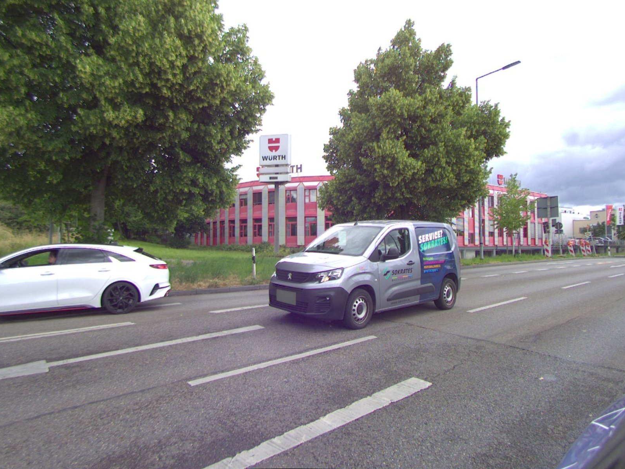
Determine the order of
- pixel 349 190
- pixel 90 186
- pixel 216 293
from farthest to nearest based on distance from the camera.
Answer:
pixel 349 190, pixel 90 186, pixel 216 293

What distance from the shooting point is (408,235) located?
7.52 metres

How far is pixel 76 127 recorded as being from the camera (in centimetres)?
935

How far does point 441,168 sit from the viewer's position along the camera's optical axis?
1710 centimetres

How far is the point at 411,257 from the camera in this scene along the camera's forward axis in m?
7.25

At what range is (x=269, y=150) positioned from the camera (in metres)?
27.0

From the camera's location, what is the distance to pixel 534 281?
13310 millimetres

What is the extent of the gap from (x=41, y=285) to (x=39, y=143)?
4.22 m

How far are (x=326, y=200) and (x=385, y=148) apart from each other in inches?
199

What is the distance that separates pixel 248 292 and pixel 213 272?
2771mm

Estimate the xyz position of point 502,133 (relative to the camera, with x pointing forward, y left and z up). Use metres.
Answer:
(18.84, -8.98, 4.62)

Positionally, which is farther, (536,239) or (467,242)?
(536,239)

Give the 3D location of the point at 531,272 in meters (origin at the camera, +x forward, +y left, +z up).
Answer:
(16.90, -9.21, -1.53)

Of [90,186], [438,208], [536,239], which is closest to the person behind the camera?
[90,186]

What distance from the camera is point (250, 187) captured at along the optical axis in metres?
43.2

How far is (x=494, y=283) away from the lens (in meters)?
12.6

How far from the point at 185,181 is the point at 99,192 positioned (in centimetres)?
290

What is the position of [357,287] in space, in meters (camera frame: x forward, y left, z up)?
(6.33, -0.73, -0.83)

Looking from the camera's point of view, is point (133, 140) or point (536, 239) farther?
point (536, 239)

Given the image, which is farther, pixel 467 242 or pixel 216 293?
pixel 467 242

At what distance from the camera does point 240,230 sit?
44.1 meters

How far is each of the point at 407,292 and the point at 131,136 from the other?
7154 mm

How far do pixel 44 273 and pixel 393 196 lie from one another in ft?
46.5
